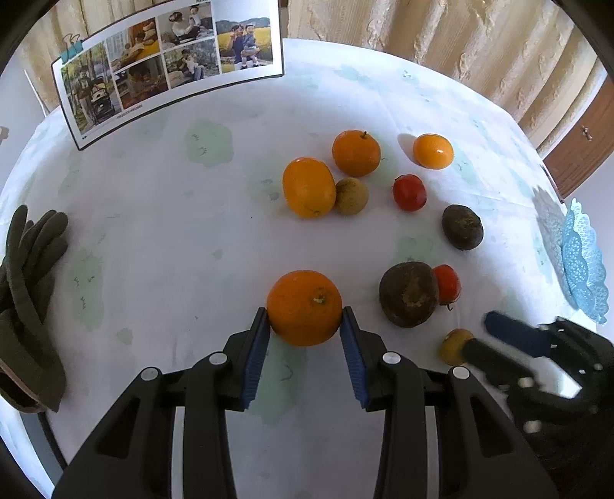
Q1. After turning the printed photo 360 degrees, which side of the red fruit at (408, 189) is the orange at (303, 302) on, right or left?
A1. left

Q2. From the camera's view, does putting your hand on the right side of the orange at (303, 302) and pushing move the orange at (303, 302) toward the red fruit at (408, 189)?
A2. no

